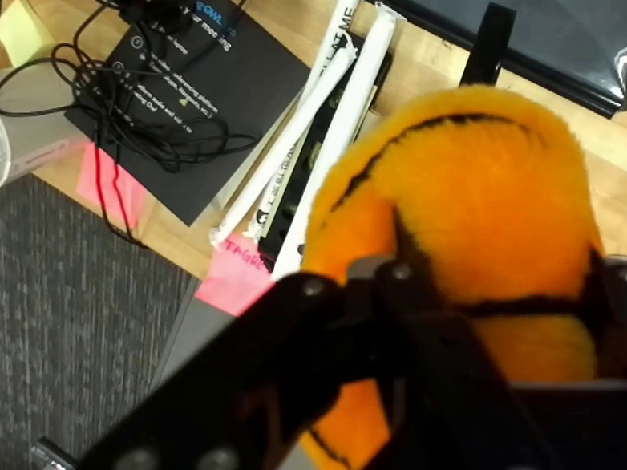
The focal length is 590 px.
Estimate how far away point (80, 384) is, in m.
2.57
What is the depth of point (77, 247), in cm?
225.2
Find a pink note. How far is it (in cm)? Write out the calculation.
Location: (236, 282)
Opposite edges: (222, 311), (254, 244)
Apparent size = √((254 - 222)² + (311 - 244)²) = 74 px
Actual size ≈ 7.5 cm
Depth = focal length · actual size / apparent size = 590 · 7.5 / 74 = 59.8 cm
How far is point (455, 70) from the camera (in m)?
0.44
